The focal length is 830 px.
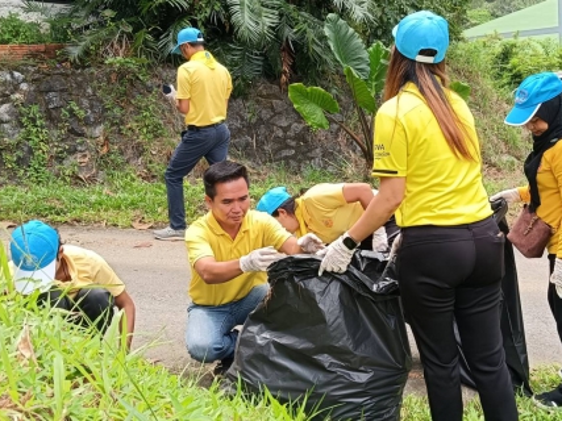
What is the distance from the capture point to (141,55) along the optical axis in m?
9.99

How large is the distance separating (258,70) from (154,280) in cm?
429

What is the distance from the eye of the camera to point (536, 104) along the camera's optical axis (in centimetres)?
374

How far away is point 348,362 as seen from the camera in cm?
339

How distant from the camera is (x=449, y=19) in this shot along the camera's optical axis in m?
12.5

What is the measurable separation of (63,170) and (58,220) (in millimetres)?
1298

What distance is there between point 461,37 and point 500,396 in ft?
36.1

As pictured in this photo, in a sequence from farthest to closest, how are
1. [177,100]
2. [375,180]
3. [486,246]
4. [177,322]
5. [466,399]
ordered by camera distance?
[375,180] → [177,100] → [177,322] → [466,399] → [486,246]

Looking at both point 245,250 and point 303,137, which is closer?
point 245,250

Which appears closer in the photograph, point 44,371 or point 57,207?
point 44,371

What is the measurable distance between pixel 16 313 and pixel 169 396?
48 cm

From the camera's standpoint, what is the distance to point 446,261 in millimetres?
3108

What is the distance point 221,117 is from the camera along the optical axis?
7.63 m

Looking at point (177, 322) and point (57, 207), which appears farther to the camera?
point (57, 207)

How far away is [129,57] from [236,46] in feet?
4.12

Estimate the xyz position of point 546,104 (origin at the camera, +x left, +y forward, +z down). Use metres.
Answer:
(-1.22, 3.73, -0.49)

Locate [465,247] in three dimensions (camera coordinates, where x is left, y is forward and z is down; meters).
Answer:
(-0.70, 3.11, 0.14)

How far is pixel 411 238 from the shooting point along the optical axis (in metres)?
3.20

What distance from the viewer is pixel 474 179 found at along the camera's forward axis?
3248mm

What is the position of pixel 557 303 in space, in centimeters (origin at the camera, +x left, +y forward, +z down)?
(-133, 391, 45)

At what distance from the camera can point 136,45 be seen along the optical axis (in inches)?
390

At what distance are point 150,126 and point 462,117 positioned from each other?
7044mm

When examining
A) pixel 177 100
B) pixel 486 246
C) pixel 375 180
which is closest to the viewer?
pixel 486 246
